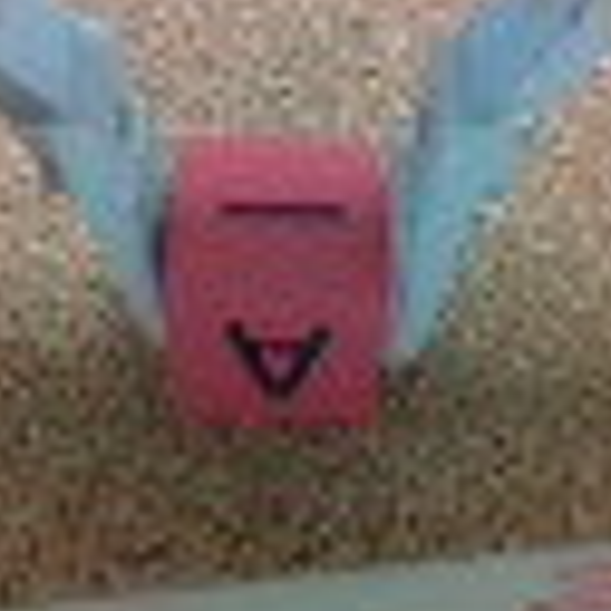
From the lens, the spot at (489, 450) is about 179 mm away.
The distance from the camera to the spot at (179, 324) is 165 mm.
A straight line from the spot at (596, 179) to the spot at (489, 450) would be 73 mm long.
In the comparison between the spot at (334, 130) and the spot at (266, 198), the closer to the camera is the spot at (266, 198).
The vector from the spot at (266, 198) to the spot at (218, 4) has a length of 97 mm.
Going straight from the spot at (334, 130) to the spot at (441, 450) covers 81 mm.
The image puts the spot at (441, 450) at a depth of 178 mm.
